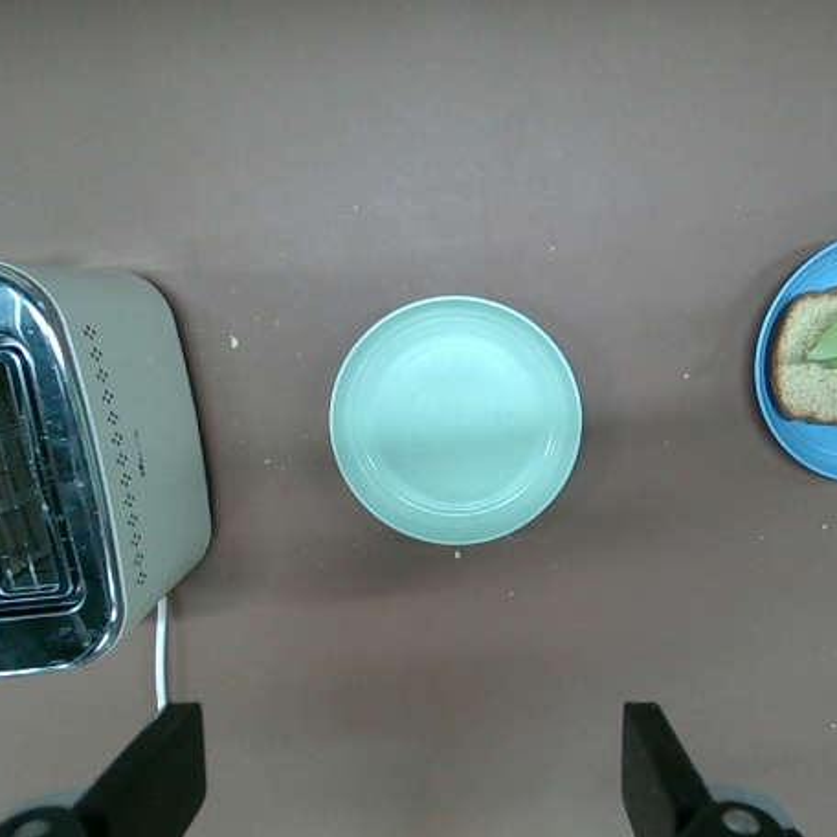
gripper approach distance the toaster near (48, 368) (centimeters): 24
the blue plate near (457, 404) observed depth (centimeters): 58
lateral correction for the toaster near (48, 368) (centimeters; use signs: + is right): -22
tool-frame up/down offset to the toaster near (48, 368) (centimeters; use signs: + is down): -9
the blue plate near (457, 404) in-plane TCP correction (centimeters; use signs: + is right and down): 1, -6
